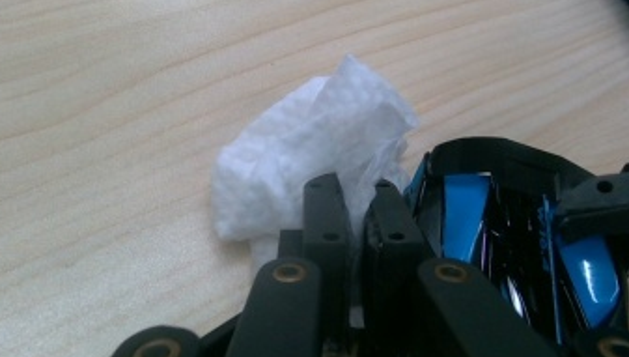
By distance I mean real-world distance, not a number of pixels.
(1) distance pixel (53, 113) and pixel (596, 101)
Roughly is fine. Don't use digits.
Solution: Twenty-one centimetres
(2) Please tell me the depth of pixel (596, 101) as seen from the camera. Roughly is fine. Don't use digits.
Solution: Eighteen centimetres
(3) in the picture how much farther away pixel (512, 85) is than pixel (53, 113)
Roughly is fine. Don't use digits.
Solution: Five centimetres
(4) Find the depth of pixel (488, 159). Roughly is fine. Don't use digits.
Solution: Eleven centimetres
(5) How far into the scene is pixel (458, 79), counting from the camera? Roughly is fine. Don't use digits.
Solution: Sixteen centimetres
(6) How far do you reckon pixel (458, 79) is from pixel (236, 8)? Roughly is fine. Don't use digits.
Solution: Nine centimetres
